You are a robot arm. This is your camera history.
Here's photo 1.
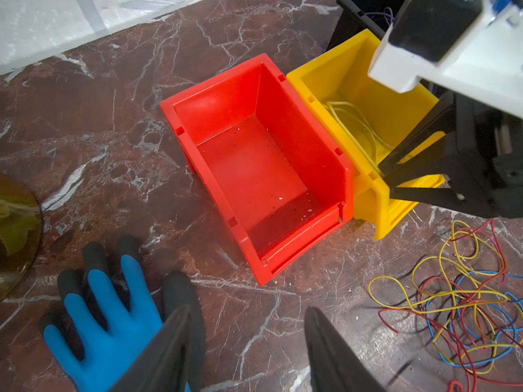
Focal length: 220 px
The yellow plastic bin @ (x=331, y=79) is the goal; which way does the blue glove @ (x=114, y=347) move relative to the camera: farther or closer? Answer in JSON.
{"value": "farther"}
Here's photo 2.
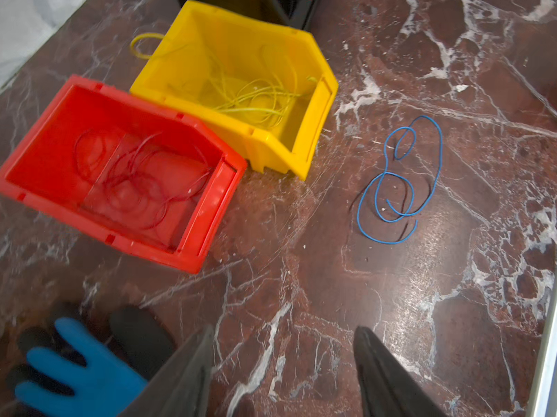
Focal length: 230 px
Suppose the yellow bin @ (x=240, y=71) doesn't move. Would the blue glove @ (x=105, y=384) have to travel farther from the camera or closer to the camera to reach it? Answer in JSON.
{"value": "farther"}
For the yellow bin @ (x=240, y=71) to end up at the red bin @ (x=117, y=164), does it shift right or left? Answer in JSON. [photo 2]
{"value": "left"}
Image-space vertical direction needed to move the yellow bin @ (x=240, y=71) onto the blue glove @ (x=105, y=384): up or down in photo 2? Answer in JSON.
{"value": "down"}
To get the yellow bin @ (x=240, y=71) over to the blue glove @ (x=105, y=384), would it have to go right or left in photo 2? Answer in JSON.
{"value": "left"}
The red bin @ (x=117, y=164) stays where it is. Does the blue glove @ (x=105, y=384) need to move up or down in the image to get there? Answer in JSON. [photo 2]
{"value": "up"}
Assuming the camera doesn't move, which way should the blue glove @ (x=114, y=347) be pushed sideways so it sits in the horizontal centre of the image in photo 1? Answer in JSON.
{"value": "right"}
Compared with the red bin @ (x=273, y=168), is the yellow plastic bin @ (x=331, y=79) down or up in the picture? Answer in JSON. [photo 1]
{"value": "up"}
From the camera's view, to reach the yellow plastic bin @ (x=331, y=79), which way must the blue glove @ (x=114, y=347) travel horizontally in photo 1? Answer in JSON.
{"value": "right"}
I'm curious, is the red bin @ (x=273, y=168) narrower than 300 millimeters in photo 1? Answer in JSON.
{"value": true}
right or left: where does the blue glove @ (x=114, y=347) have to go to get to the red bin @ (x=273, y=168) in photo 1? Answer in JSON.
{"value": "right"}
